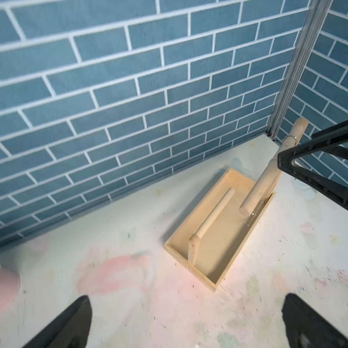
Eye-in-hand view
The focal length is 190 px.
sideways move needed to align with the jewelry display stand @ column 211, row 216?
right by 4.9 cm

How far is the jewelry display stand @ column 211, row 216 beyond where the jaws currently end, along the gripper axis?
25.4 cm

